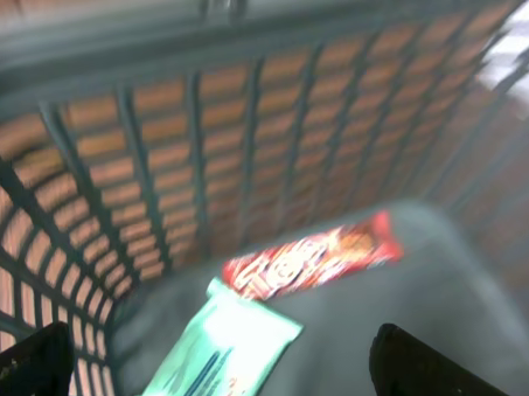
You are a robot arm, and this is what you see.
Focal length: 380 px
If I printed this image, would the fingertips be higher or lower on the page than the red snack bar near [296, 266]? lower
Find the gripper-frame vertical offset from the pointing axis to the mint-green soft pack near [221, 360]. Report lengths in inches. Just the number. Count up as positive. -7.3
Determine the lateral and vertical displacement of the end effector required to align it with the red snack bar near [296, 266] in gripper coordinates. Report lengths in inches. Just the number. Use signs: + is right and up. (2.8, -5.2)
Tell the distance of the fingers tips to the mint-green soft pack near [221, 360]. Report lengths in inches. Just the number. 9.7
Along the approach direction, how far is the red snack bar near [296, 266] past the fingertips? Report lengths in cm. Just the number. 22.6
